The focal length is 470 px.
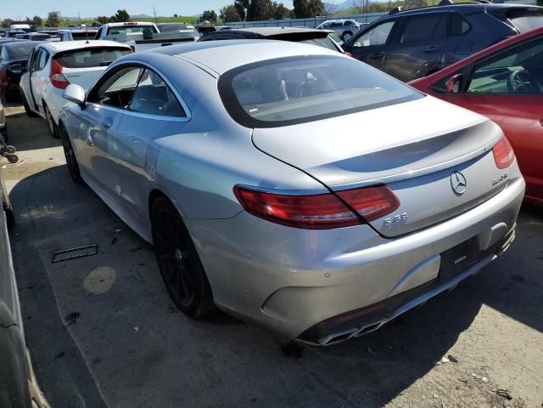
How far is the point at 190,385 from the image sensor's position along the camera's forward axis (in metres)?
2.39

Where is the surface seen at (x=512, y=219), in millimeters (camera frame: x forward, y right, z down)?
(2549, 1308, 85)

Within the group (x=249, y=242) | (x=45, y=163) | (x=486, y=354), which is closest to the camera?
(x=249, y=242)

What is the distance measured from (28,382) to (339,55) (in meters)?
2.73

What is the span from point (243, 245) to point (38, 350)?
151 centimetres

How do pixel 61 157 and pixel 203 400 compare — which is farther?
pixel 61 157

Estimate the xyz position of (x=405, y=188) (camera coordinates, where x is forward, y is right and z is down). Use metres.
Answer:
(2.04, 0.58, -0.07)

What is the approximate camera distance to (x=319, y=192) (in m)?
1.94

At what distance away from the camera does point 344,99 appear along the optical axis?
273 cm

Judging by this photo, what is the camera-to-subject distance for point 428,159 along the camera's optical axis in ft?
6.97

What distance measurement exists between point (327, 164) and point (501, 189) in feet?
3.56

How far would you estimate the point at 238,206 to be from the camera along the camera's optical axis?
2119mm

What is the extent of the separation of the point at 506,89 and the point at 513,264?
4.83 feet

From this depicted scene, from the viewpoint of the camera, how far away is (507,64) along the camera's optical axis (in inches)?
156

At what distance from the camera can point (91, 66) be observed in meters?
7.65

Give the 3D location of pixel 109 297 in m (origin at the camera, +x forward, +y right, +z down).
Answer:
(3.22, -1.12, 0.64)

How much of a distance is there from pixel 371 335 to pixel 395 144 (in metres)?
1.16

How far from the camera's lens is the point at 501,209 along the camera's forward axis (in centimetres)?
239

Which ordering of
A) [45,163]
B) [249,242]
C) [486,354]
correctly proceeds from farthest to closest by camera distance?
[45,163], [486,354], [249,242]

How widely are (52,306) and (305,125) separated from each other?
6.96 ft

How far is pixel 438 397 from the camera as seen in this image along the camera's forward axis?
221cm

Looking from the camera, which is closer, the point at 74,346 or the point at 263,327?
the point at 263,327

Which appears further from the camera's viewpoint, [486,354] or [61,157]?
[61,157]
